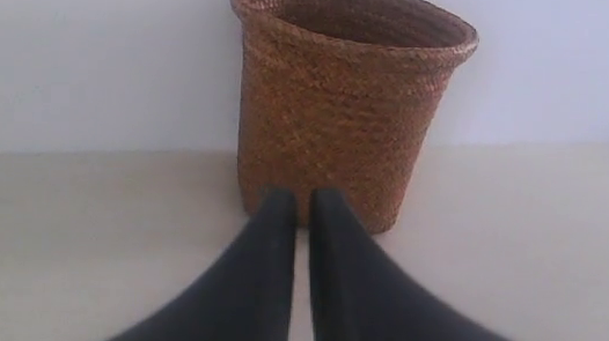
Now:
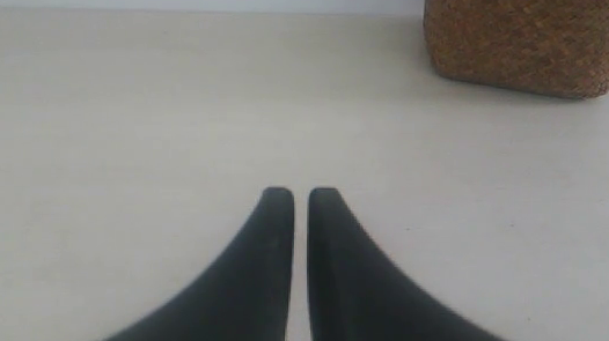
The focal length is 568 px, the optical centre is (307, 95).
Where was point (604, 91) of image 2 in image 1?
[389, 227]
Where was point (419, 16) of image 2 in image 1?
[233, 155]
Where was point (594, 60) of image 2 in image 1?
[376, 204]
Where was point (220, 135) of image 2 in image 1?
[20, 305]
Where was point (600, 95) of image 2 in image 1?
[385, 230]
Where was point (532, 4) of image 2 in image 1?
[322, 160]
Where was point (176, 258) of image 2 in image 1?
out of view
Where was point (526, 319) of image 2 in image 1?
out of view
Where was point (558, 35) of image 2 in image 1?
[346, 184]
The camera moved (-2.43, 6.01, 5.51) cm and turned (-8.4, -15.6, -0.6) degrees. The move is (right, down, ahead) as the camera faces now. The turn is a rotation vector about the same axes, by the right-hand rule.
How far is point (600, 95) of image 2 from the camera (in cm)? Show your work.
In image 1: (385, 230)
Lens distortion: small
With the camera's turn undone = (385, 230) rotated by (8.4, 15.6, 0.6) degrees = (548, 153)
Disparity in y = 153 - 95 = 58 px
Pixels from centre = 153 - 95 = 58 px
Depth = (focal length * move down - pixels from centre * move ahead) / disparity = (568 * 6.01 - 58 * 5.51) / 58 = (3413.68 - 319.58) / 58 = 3094.1 / 58 = 53.3 cm
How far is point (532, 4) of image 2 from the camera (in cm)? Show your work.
In image 1: (322, 160)
Lens distortion: small
With the camera's turn undone = (322, 160) rotated by (8.4, 15.6, 0.6) degrees = (481, 78)
Disparity in y = 78 - 4 = 74 px
Pixels from centre = 78 - 95 = -17 px
Depth = (focal length * move down - pixels from centre * move ahead) / disparity = (568 * 6.01 - (-17) * 5.51) / 74 = (3413.68 - (-93.67)) / 74 = 3507.35 / 74 = 47.4 cm
